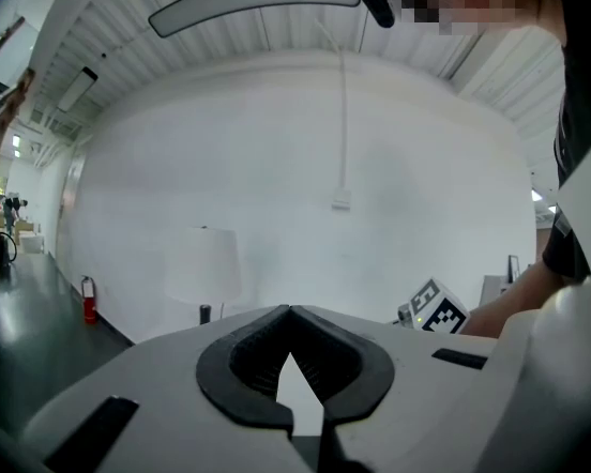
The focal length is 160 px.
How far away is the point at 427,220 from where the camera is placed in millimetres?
721

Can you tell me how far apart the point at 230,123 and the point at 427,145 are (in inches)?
47.41

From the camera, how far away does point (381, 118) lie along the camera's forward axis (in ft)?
2.490

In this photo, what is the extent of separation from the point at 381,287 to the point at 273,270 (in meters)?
0.530

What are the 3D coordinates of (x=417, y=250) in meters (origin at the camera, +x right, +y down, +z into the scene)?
(0.613, 0.079, 0.721)

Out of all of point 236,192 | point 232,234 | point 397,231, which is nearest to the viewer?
point 232,234

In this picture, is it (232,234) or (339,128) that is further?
(339,128)

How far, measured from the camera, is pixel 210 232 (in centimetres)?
35.2

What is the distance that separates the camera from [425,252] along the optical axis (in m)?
0.717

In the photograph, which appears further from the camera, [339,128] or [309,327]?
[339,128]

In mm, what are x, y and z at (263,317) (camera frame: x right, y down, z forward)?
(-19, 51, 96)

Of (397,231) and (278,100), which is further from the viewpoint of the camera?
(278,100)

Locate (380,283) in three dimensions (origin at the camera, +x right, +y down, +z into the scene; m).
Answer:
(0.410, 0.227, 0.730)

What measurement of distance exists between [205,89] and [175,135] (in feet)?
1.471

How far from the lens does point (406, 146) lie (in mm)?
743

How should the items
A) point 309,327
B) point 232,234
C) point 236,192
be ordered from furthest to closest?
point 236,192, point 232,234, point 309,327

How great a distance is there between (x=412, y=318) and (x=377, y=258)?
0.578 meters

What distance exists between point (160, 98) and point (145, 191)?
95.8 centimetres

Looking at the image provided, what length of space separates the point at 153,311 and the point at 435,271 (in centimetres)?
170.5

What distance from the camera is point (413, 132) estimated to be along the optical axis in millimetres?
741

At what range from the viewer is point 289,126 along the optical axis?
31.30 inches

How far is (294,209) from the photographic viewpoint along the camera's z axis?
2.546 ft

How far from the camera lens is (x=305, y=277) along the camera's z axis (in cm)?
76.0
